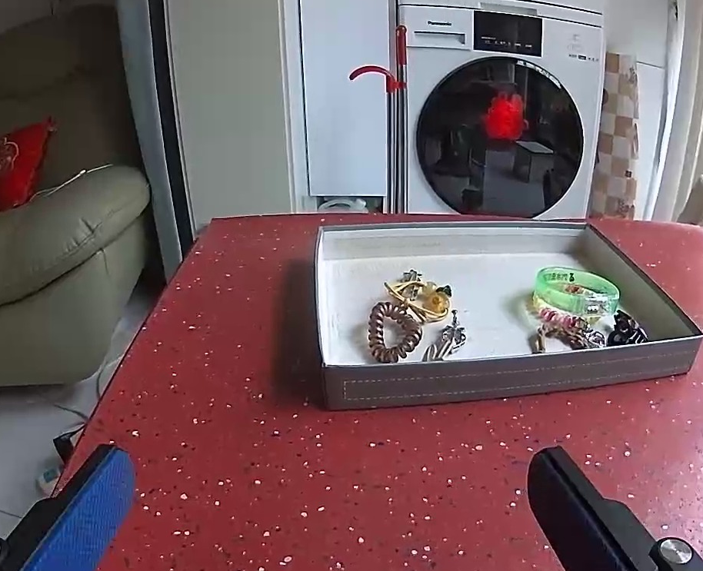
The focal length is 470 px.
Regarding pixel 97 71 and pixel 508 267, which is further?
pixel 97 71

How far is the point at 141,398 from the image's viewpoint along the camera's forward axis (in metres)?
0.298

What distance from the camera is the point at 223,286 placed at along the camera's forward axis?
430 mm

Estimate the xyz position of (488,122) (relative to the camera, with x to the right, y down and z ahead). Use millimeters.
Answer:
(376, -449, 1215)

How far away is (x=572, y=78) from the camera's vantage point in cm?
113.2

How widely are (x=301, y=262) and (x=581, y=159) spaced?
1121 millimetres

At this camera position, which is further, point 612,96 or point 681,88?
point 612,96

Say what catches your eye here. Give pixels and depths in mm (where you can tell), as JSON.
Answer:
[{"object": "silver charm", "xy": [447, 342], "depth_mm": 335}, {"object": "beige sofa", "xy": [18, 249], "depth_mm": 761}, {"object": "brown spiral hair tie", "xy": [391, 335]}, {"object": "shallow grey tray", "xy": [510, 382], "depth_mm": 284}, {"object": "green bangle", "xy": [576, 286]}, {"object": "beaded bracelet", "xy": [559, 335]}]

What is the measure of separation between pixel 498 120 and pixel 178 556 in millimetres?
1270

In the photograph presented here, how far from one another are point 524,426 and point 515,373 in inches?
1.32

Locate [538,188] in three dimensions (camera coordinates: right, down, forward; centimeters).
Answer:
(54.9, -28.8, 130.0)

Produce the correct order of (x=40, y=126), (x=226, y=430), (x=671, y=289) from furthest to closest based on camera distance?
(x=40, y=126), (x=671, y=289), (x=226, y=430)

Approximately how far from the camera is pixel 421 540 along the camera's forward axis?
20.6cm

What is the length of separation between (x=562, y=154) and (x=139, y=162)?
116.2 cm

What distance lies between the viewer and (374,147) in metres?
1.307

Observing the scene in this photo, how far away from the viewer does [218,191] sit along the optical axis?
1.066 meters

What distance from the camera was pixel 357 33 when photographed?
3.746 feet

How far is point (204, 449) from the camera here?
0.856 ft
